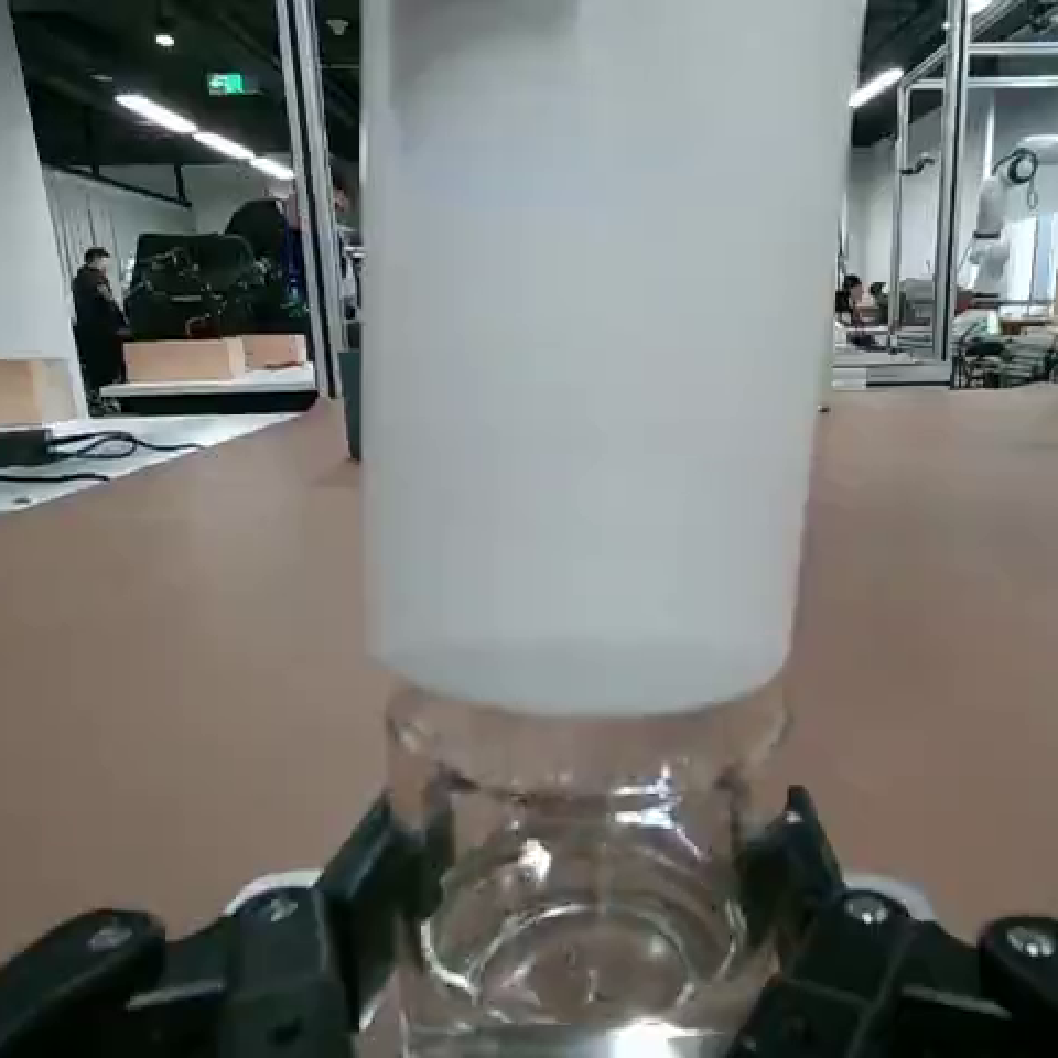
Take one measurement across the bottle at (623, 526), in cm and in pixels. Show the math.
True span ≈ 6.1 cm
Edges: (366, 526), (801, 526)
Span in pixels = 801 − 366 = 435 px
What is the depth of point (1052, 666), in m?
0.309
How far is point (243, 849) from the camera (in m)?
0.212
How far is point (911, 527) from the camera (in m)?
0.512
